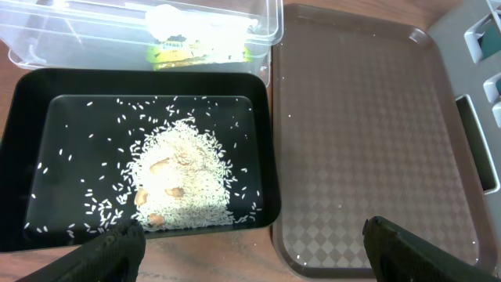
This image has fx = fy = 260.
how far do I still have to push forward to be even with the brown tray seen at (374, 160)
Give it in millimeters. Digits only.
236

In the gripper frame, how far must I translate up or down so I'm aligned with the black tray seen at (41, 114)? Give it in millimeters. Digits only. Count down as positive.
+27

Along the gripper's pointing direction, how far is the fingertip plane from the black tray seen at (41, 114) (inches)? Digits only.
7.9

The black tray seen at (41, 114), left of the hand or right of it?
left

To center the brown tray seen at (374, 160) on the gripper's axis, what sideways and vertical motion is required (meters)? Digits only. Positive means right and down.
[+0.170, +0.106]

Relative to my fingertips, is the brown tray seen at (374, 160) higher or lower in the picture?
higher

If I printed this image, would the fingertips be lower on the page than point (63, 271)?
no

